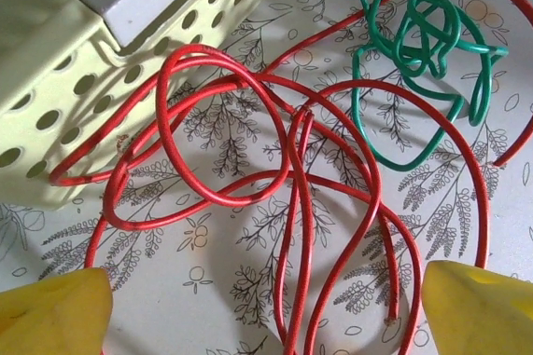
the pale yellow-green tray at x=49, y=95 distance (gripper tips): 74 mm
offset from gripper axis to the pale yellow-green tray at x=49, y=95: left by 55 mm, up by 44 mm
